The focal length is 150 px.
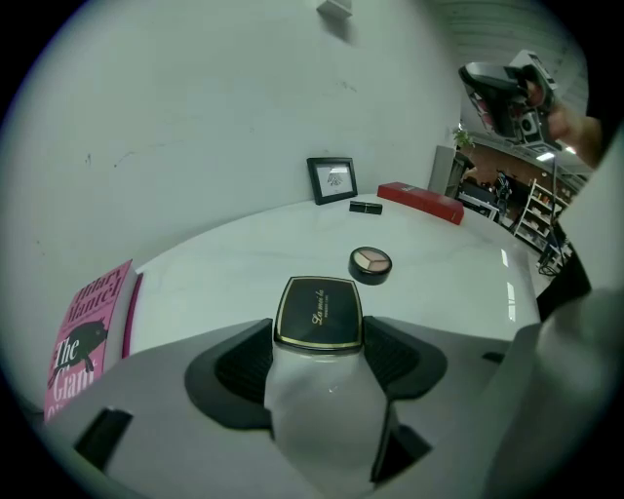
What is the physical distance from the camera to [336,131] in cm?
32.6

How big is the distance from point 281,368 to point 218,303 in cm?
9.2

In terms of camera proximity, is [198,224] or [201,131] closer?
[201,131]

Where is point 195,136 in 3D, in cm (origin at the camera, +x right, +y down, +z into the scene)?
(-20.7, -19.6, 17.7)

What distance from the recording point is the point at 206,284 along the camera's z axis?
0.500ft

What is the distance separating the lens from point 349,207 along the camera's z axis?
351mm

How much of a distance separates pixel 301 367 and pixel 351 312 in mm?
56

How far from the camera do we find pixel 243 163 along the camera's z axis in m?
0.25

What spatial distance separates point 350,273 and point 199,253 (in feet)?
0.74

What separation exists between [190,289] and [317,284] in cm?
15.6

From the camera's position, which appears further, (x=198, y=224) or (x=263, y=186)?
(x=263, y=186)

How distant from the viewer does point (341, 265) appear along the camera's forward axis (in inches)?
7.12

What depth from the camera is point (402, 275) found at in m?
0.17

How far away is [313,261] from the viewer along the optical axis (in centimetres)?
18.7

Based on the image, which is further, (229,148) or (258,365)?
(229,148)

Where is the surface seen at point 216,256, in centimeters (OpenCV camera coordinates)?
(-14.3, 1.2, 19.3)

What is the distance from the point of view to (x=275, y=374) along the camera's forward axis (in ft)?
0.28
